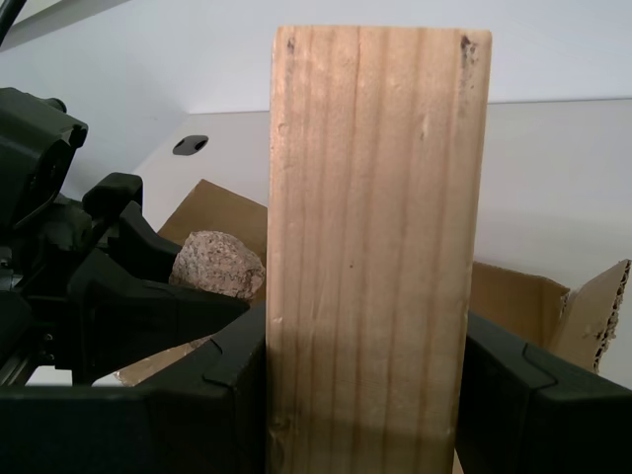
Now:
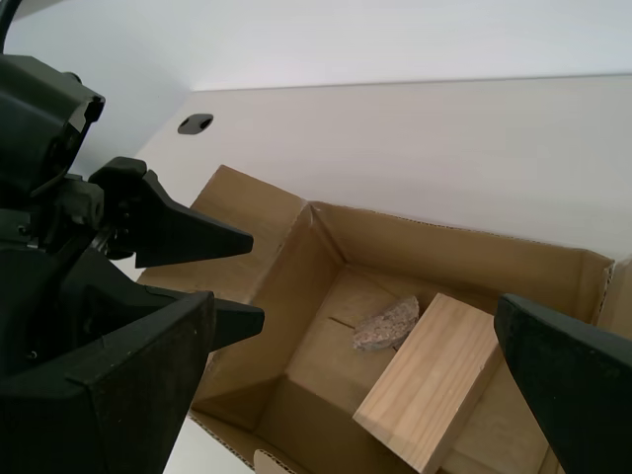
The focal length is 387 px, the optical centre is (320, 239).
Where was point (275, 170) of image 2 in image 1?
[263, 191]
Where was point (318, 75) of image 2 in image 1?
hidden
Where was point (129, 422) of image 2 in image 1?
on the gripper
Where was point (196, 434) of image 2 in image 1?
hidden
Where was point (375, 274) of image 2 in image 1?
hidden
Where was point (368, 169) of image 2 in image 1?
hidden
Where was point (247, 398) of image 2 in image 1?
hidden
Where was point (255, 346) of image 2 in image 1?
hidden
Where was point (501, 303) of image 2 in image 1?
on the gripper
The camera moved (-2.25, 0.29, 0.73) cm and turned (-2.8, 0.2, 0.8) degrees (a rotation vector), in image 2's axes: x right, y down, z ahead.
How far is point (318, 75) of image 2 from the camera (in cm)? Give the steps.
In image 1: hidden, so can't triangulate
Depth by eye ≈ 66.1 cm
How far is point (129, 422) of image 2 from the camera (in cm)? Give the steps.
In image 1: it moves with the camera, so can't triangulate
Depth by eye ≈ 6.9 cm
